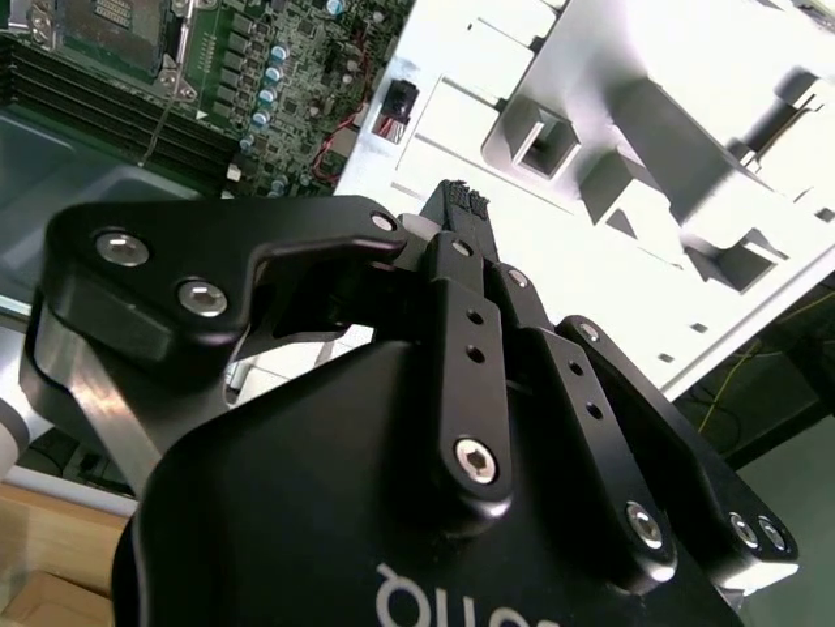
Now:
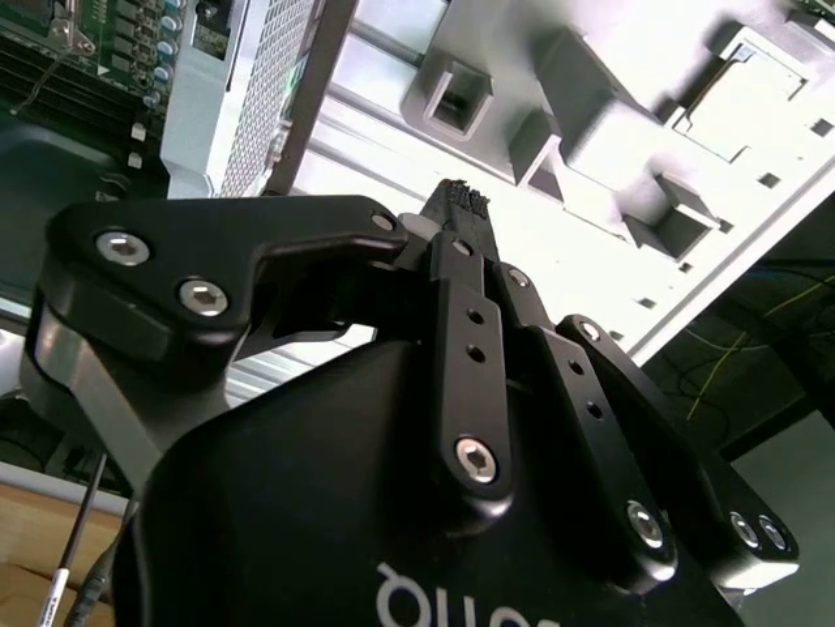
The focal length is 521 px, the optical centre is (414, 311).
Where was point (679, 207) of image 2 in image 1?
[747, 244]
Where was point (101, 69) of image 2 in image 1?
[199, 114]
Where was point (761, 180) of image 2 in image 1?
[818, 215]
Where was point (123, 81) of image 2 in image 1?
[220, 125]
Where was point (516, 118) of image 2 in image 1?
[590, 159]
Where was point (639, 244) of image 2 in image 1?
[705, 278]
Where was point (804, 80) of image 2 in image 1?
out of view
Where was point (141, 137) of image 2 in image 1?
[236, 178]
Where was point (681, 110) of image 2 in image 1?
[752, 153]
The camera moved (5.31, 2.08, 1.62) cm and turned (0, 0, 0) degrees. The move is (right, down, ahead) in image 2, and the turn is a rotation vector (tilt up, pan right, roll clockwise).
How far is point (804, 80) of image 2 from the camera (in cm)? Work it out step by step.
In image 1: out of view, so can't triangulate
Estimated depth ≈ 29.0 cm
